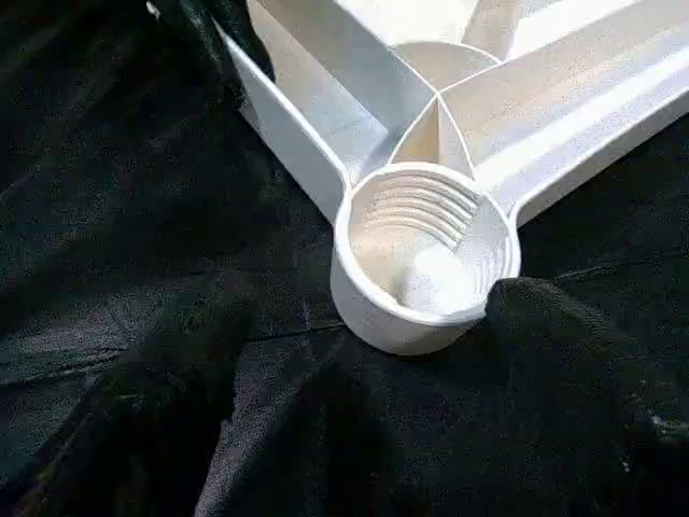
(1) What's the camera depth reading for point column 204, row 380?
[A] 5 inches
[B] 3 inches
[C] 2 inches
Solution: [B]
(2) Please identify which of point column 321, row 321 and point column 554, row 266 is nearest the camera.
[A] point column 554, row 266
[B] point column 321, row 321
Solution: [B]
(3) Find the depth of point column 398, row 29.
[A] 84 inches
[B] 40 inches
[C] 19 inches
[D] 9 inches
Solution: [D]
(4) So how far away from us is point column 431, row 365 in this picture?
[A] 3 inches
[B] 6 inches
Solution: [B]
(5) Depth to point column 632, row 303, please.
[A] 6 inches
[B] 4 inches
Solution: [A]
